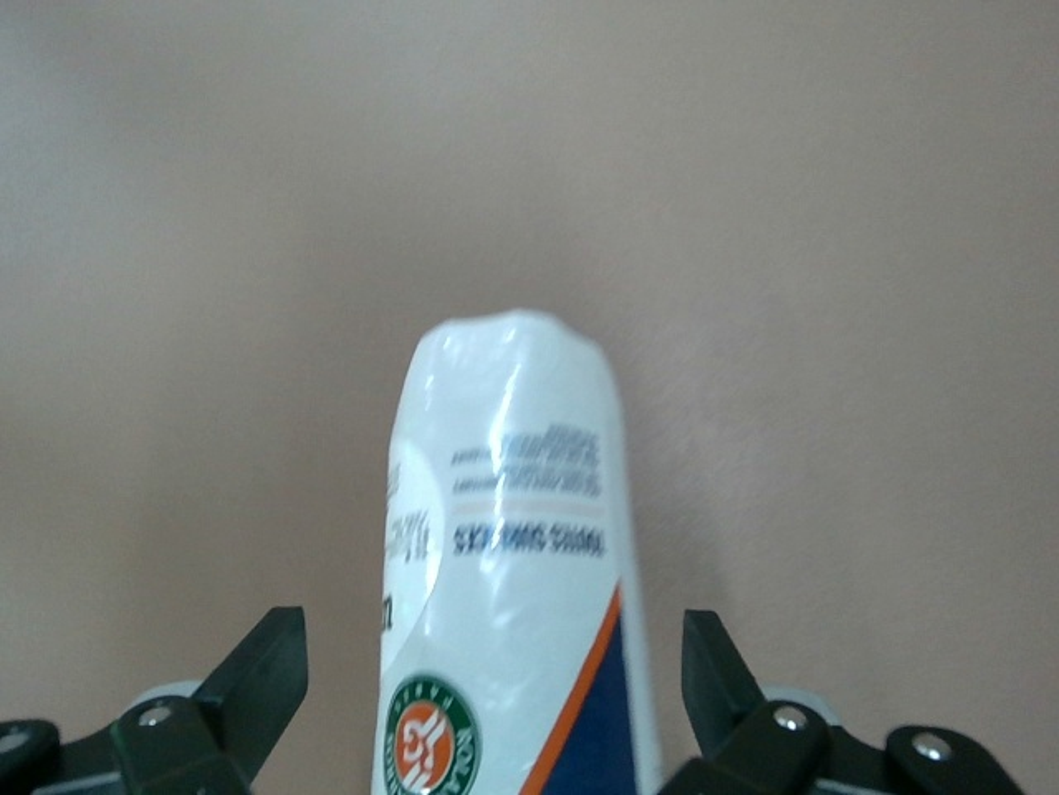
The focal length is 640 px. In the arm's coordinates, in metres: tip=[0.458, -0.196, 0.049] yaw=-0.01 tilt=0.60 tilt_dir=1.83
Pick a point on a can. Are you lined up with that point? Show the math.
Can: at (513, 547)
Spot straight below the gripper: (494, 647)
Offset right in the image ≈ 0.010 m
Offset up in the image ≈ 0.019 m
Image right, in the arm's axes = (cos(yaw), sin(yaw)) = (cos(-0.01), sin(-0.01)) = (1.000, -0.010)
Image up, in the arm's axes = (-sin(yaw), cos(yaw)) = (0.010, 1.000)
Move = offset right · image right + offset up · image up = 0.010 · (1.000, -0.010) + 0.019 · (0.010, 1.000) = (0.010, 0.019) m
Goal = tip + move = (0.458, -0.196) + (0.010, 0.019) = (0.468, -0.177) m
Distance to move = √(0.010² + 0.019²) = 0.021 m
Lined up (within 0.02 m)? 0.021 ≥ 0.02, so no
